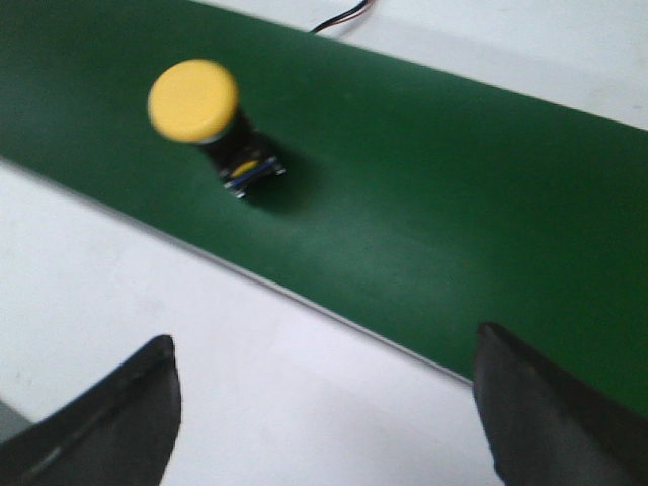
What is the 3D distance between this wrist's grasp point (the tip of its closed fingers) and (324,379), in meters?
0.198

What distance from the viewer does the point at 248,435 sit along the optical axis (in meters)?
0.305

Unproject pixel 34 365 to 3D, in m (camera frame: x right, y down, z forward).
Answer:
(-0.193, 0.090, 0.340)

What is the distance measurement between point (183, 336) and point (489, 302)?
19.6 centimetres

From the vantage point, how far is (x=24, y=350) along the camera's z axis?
34.4cm

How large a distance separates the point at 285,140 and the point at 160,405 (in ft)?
0.644

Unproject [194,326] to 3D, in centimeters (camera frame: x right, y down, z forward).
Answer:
(-8.3, 6.3, 32.9)

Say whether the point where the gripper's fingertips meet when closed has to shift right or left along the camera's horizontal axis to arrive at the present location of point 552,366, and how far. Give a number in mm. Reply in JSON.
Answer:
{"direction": "right", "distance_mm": 40}

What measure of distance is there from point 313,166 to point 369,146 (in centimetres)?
3.2

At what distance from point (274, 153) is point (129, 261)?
0.145 meters

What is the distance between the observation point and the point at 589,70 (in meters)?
0.331

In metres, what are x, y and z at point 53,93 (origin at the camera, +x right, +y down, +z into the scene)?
(-0.169, -0.087, 0.317)

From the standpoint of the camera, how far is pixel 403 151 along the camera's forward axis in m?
0.265

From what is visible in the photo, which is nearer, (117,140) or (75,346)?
(117,140)

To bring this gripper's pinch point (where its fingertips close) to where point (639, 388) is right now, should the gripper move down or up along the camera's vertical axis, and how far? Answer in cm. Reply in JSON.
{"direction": "down", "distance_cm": 3.6}

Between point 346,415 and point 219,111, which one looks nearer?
point 219,111

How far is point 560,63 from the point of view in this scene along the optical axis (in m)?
0.336

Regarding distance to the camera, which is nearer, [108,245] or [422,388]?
[422,388]

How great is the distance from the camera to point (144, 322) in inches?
13.20

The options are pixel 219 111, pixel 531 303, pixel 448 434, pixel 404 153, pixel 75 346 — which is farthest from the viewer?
pixel 75 346

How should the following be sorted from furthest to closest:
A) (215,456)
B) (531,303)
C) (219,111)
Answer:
1. (215,456)
2. (531,303)
3. (219,111)

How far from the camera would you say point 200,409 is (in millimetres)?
314

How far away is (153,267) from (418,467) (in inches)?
8.32

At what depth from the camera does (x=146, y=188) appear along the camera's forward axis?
28.4cm

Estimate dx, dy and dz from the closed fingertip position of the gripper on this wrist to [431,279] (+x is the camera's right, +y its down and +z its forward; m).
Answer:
(0.052, -0.008, 0.128)

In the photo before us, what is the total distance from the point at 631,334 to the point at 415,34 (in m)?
0.242

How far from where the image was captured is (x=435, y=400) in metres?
0.291
